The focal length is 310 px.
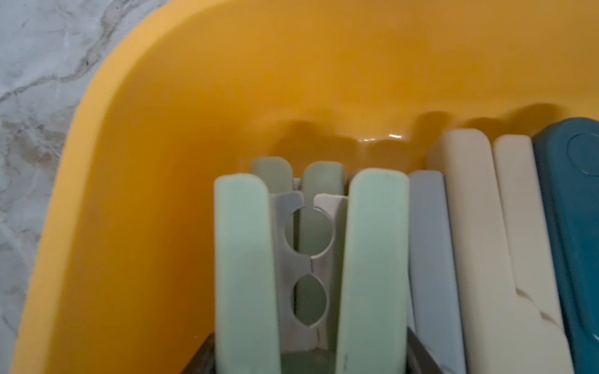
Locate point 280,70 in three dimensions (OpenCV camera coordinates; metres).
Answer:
(-0.007, -0.039, 0.108)

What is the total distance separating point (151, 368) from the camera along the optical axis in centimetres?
9.4

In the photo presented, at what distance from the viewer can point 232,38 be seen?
93 mm

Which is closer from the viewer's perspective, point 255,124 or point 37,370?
point 37,370

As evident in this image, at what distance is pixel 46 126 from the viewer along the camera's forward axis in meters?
0.157

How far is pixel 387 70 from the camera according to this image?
110 mm

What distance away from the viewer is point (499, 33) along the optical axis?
9.8 cm

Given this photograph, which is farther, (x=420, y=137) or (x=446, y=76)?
(x=420, y=137)

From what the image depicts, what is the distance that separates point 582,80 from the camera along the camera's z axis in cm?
11.6

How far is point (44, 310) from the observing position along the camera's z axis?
66 mm

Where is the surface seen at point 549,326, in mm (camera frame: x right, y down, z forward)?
(81, 42, 102)

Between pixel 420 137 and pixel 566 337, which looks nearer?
pixel 566 337

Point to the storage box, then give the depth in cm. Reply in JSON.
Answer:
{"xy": [296, 39], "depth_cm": 9.7}

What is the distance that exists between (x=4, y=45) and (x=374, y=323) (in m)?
0.229

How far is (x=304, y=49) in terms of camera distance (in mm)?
101

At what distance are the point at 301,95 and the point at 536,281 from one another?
103mm

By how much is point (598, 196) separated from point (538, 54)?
0.169 feet

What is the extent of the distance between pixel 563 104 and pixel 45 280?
181mm
